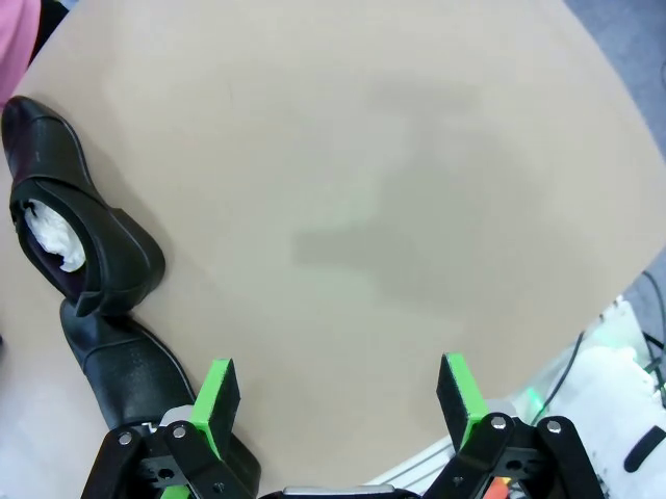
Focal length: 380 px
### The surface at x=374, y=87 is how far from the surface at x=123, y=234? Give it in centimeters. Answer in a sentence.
The actual distance between the surface at x=123, y=234 and the surface at x=374, y=87 is close to 22.4cm.

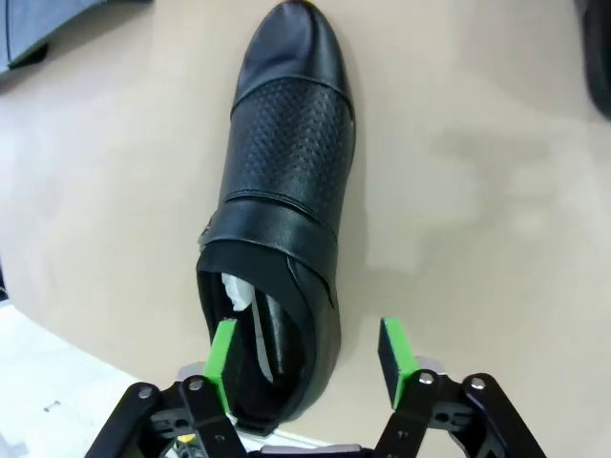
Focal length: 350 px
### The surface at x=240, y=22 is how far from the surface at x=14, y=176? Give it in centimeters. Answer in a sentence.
The actual distance between the surface at x=14, y=176 and the surface at x=240, y=22 is close to 45.4cm.

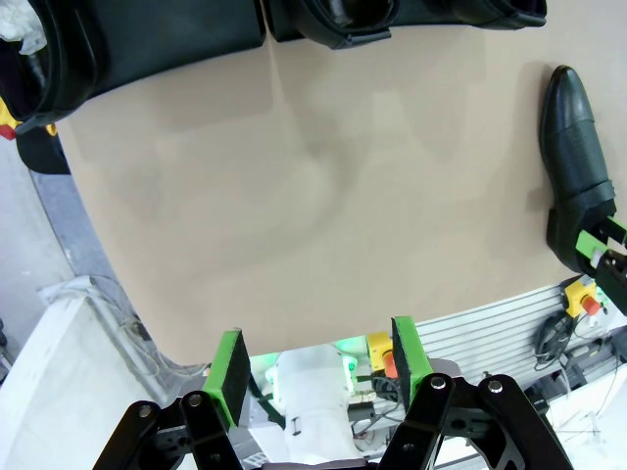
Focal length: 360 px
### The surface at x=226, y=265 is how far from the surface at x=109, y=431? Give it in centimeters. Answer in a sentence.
The actual distance between the surface at x=109, y=431 and the surface at x=226, y=265 is close to 149.0cm.

